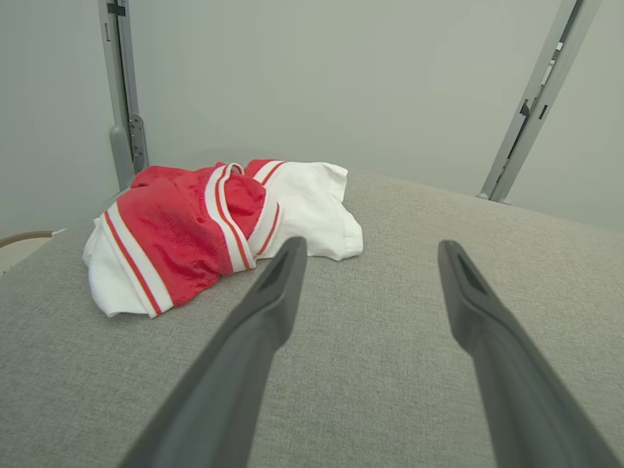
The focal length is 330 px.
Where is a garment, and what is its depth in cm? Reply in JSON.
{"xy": [186, 230], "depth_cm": 25.3}
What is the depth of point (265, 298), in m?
0.079
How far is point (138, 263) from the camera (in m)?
0.238
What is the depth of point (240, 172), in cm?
31.7
